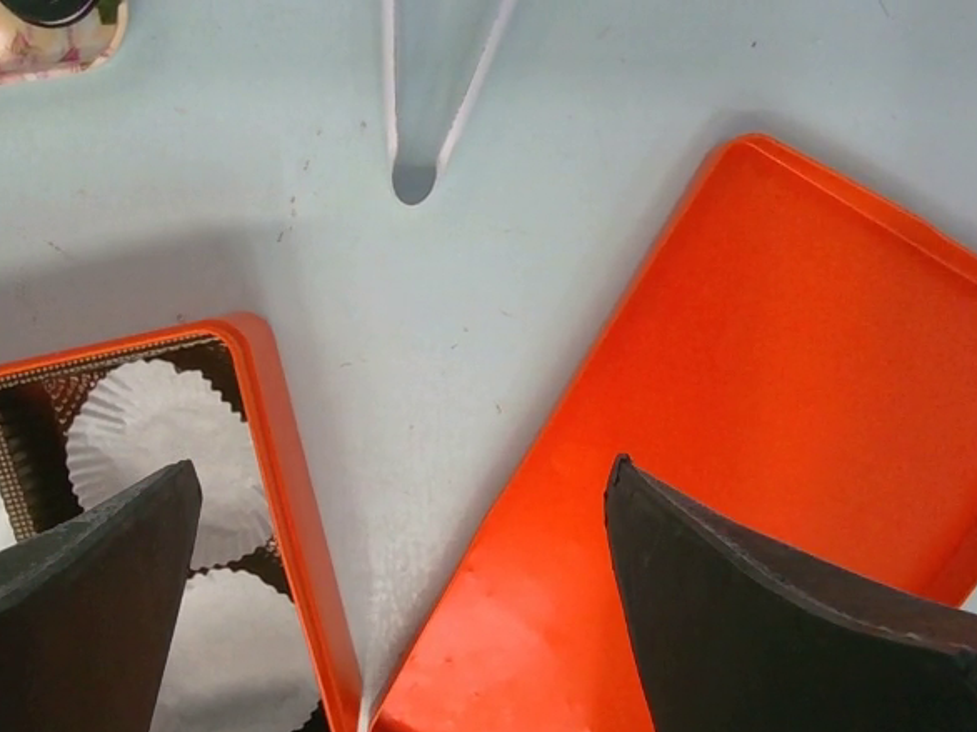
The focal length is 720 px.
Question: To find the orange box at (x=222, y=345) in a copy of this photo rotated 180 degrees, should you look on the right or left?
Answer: right

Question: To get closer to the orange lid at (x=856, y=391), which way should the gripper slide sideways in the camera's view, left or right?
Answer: right

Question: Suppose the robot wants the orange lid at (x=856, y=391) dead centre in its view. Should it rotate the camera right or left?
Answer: right

